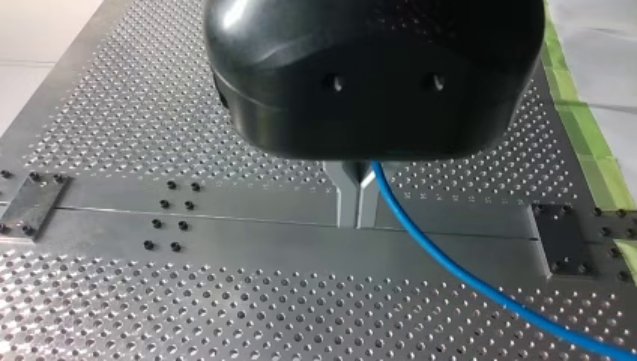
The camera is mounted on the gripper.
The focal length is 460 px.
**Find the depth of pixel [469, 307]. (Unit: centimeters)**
The depth is 47.7 centimeters.

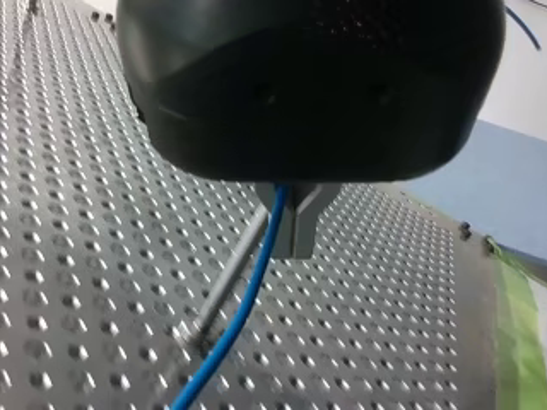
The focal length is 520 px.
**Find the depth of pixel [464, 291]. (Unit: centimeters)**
The depth is 44.2 centimeters.

